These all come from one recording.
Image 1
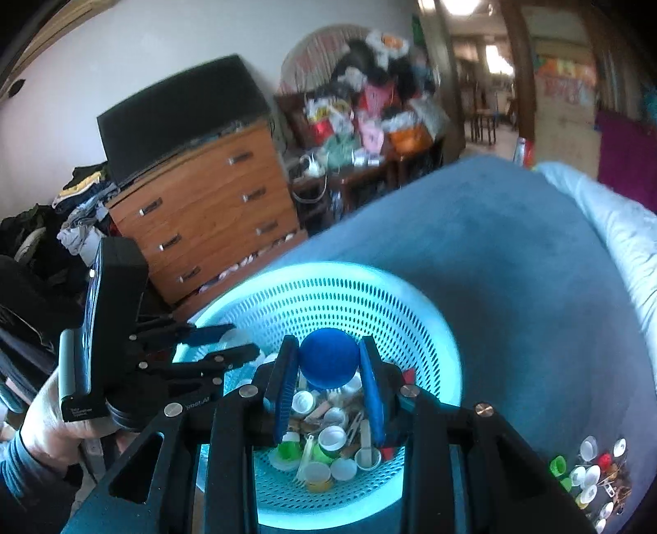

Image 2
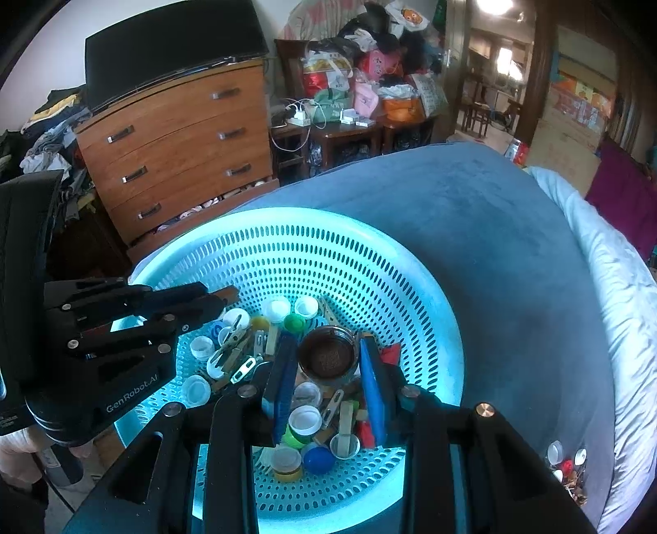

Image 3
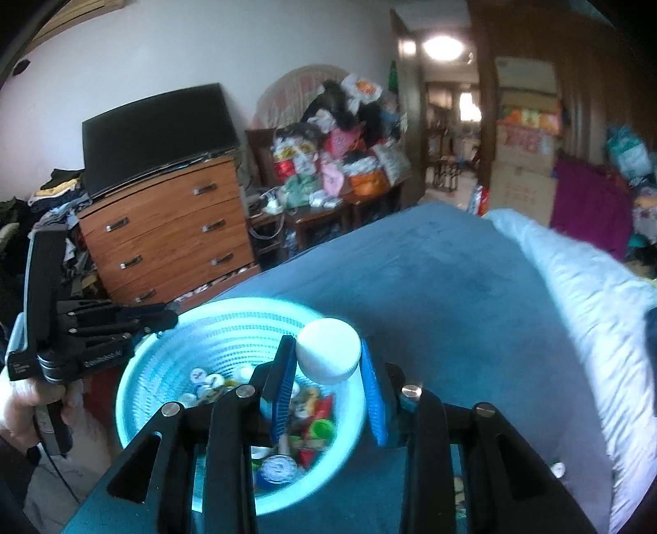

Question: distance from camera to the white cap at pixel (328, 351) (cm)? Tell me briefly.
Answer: The white cap at pixel (328, 351) sits about 11.8 cm away.

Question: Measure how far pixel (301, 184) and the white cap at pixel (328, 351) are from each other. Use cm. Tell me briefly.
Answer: It comes to 148.2 cm.

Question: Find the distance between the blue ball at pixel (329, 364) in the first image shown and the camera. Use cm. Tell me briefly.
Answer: About 11.6 cm from the camera.

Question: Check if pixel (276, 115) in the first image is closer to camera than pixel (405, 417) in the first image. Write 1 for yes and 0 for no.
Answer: 0

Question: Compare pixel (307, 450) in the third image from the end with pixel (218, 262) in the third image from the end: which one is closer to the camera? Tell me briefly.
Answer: That's pixel (307, 450) in the third image from the end.

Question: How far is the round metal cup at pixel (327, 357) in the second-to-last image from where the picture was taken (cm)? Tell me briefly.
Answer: Maybe 11.6 cm.

